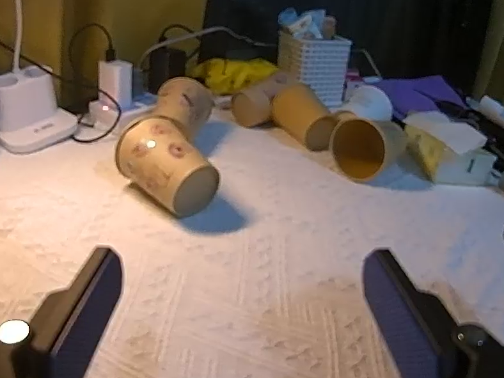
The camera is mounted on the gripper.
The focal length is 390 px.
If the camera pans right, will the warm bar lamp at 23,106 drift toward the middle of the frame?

no

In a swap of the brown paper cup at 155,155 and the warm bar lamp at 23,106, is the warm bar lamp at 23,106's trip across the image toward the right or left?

right

